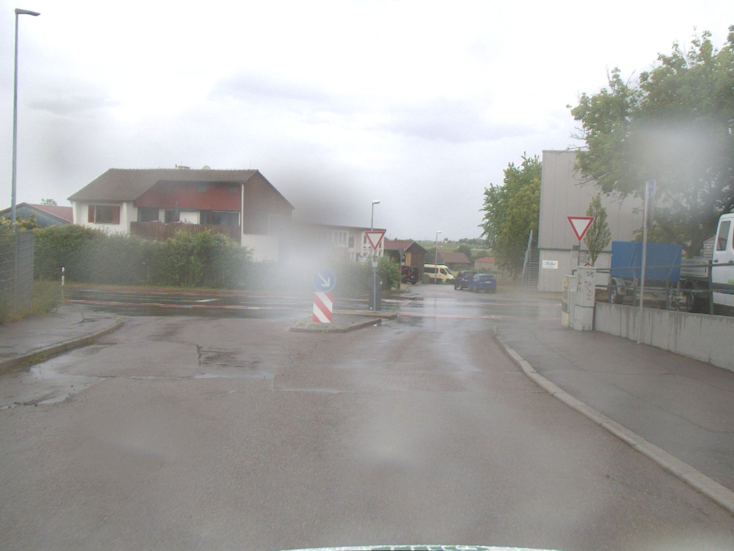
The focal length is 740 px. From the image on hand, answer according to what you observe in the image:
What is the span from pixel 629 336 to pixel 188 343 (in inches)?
374

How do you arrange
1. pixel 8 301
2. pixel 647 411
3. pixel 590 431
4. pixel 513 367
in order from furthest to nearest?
1. pixel 8 301
2. pixel 513 367
3. pixel 647 411
4. pixel 590 431

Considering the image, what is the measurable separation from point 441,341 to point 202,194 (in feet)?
148

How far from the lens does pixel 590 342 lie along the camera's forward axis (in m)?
15.1

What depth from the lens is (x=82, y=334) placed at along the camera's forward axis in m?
15.5

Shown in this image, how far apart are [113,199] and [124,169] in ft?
18.9

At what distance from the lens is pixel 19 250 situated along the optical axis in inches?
752

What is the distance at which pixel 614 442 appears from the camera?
675 cm

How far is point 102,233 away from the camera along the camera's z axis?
163ft

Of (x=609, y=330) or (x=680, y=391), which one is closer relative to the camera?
(x=680, y=391)

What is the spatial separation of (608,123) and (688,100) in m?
2.28

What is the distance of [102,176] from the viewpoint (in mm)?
61546

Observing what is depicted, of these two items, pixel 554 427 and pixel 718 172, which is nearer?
pixel 554 427

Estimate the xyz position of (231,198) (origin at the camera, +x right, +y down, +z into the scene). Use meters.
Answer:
(-10.50, -5.73, 57.84)

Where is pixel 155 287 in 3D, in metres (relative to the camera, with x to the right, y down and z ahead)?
(-13.33, 0.72, 47.29)

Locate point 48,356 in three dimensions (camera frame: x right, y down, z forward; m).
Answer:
(-5.20, 1.27, 12.31)

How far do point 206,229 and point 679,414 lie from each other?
168ft

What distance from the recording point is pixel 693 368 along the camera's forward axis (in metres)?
11.2

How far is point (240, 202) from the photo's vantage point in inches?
2267

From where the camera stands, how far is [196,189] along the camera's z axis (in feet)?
193

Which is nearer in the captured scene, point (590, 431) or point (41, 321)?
point (590, 431)

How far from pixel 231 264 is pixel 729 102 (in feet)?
111

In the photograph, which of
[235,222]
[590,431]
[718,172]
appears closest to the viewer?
[590,431]
